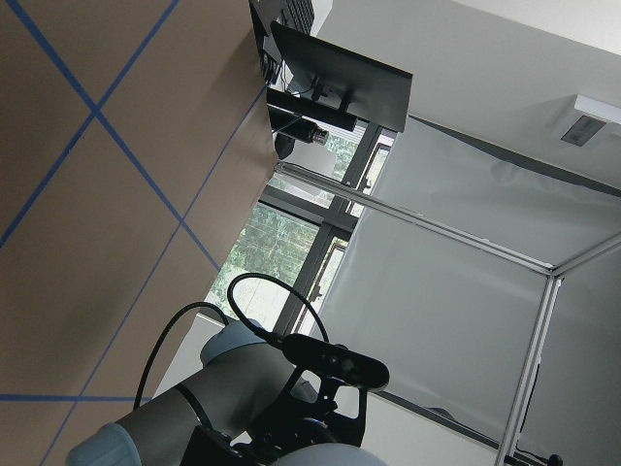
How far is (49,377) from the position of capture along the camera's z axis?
748mm

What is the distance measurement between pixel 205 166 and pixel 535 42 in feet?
6.120

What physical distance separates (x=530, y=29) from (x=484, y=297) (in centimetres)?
142.5

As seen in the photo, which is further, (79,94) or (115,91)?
(115,91)

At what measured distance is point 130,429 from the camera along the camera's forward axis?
1.338 feet

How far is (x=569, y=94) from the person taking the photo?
7.541 ft

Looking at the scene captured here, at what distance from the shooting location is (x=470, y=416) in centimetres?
245.1

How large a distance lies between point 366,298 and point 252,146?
5.416 feet

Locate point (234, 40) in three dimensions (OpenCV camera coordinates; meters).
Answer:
(-0.149, -0.380, 0.880)

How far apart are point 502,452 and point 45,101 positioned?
1233 mm

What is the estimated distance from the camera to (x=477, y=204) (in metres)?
2.850

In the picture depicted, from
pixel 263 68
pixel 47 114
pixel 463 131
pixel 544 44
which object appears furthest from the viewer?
pixel 463 131

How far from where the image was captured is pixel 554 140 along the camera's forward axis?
2.653 metres

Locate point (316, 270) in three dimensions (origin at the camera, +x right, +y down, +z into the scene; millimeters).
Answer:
(40, 226, 2867)

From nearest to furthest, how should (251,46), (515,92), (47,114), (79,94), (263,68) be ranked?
(47,114) < (79,94) < (251,46) < (263,68) < (515,92)

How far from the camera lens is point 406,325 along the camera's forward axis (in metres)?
2.604

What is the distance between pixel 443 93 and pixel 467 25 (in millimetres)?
528

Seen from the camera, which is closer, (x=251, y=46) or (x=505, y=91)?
(x=251, y=46)

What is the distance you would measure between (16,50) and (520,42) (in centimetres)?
224.5

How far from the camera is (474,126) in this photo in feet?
9.318

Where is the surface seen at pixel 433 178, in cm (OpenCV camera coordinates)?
(79.2, -36.6, 290.9)

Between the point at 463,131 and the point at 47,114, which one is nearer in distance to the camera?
the point at 47,114

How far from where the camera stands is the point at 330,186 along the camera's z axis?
55.60 inches
